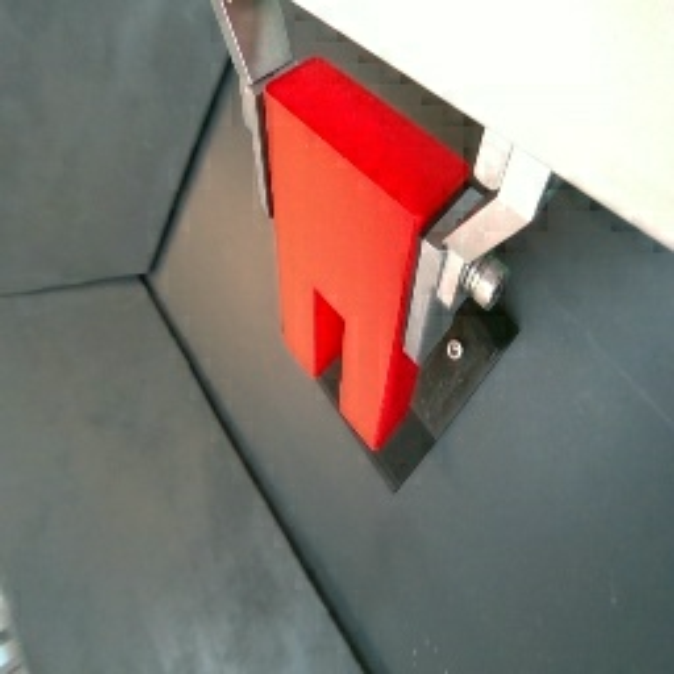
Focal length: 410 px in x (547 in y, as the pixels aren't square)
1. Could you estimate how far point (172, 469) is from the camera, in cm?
37.2 centimeters.
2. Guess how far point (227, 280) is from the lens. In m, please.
0.381 meters.
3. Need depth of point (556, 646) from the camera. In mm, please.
257 millimeters.
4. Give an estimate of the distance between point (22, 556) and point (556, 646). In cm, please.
41.6 centimeters.
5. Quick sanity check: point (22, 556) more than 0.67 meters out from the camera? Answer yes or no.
No.
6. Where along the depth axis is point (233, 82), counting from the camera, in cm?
35.8 centimeters.
